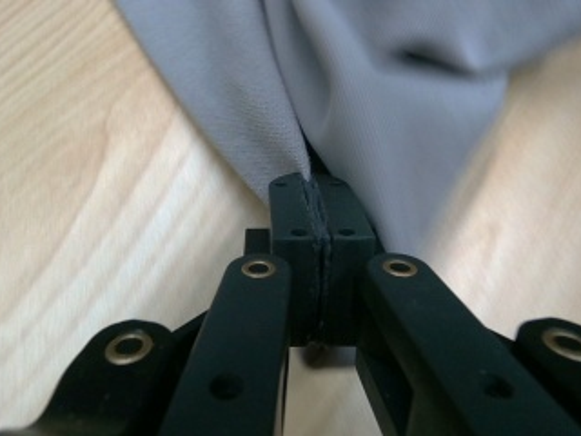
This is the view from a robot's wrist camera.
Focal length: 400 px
depth at the point at (505,104) - 15 cm
camera-to-point at (452,140) distance - 13 cm
the point at (40,122) depth - 14 cm
viewer distance to the point at (295,26) - 14 cm
measured depth of the point at (360,193) - 11 cm
estimated depth of the point at (31,169) - 14 cm
the point at (460,222) camera range - 13 cm
